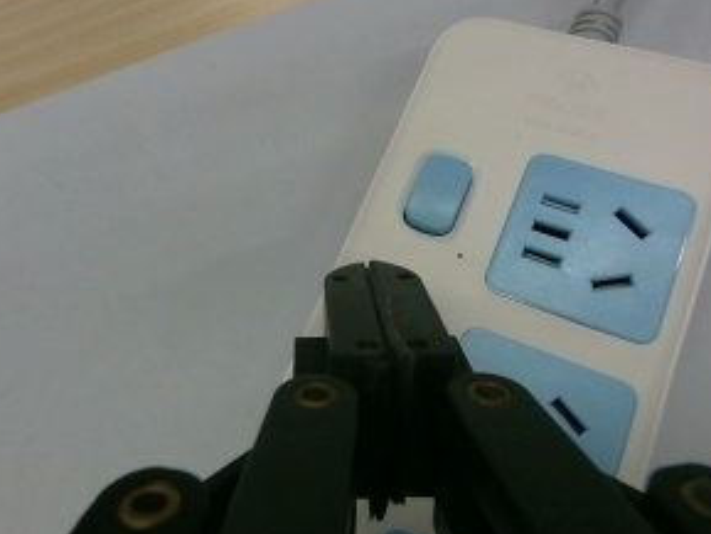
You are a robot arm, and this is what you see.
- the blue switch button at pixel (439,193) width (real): 11 mm.
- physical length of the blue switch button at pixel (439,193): 18 mm.
